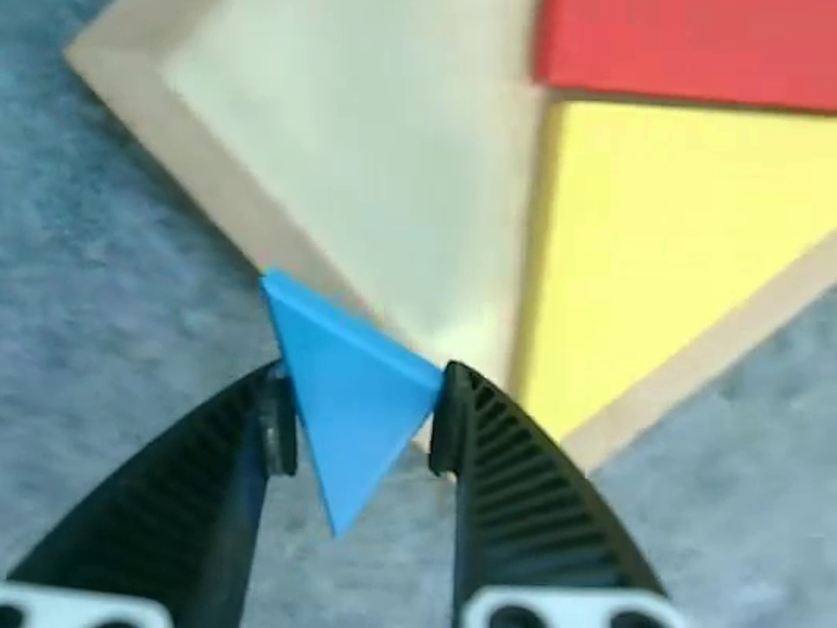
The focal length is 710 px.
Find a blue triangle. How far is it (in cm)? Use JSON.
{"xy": [367, 392], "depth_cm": 11.3}
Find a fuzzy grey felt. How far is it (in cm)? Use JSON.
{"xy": [38, 302], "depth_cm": 13.8}
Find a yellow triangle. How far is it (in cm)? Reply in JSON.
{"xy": [674, 208], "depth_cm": 12.4}
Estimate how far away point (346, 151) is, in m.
0.130
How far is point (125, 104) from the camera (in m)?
0.122
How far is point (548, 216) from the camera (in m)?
0.126
